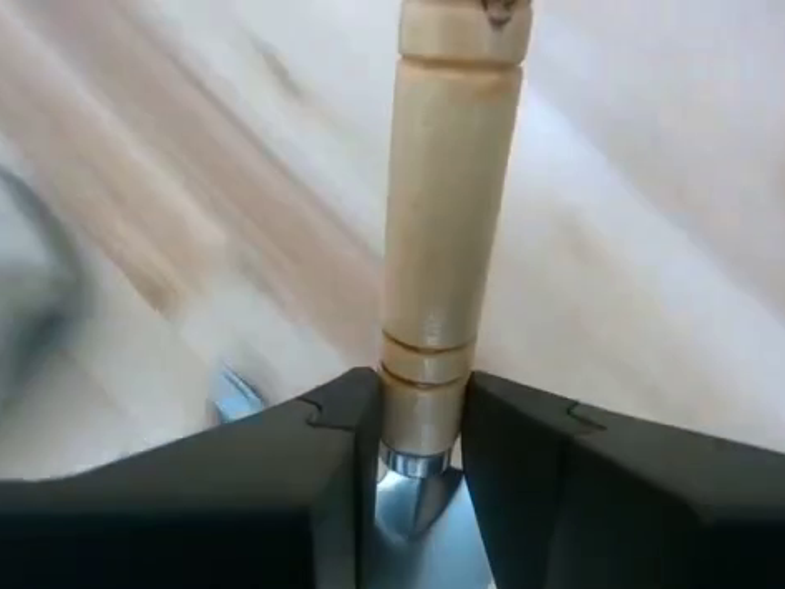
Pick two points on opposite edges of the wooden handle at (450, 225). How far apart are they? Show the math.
True size: about 1.7 cm
Opposite edges: (386, 220), (494, 230)
Apparent size = sqrt((494 - 386)^2 + (230 - 220)^2) = 108 px
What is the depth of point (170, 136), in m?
0.22
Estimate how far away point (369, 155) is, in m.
0.20
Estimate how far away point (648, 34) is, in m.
0.17
